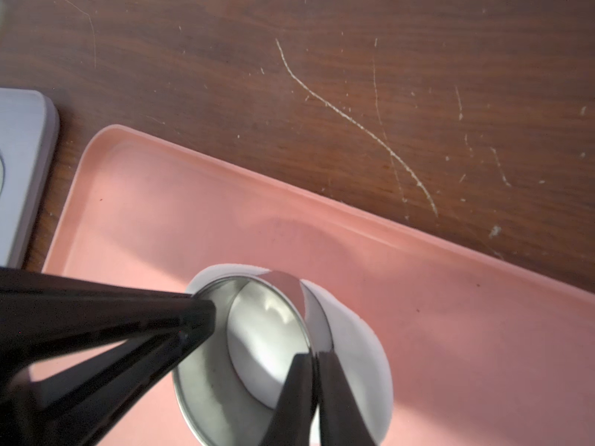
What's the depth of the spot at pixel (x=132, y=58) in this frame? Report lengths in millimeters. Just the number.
218
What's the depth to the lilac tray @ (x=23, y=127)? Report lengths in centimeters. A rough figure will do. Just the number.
25
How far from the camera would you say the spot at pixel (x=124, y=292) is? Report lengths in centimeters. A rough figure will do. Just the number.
9
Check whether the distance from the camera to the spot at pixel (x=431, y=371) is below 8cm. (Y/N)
N
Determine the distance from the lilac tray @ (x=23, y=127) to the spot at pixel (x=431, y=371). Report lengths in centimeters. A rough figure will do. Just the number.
39
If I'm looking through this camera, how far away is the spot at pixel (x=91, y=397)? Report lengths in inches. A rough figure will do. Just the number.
3
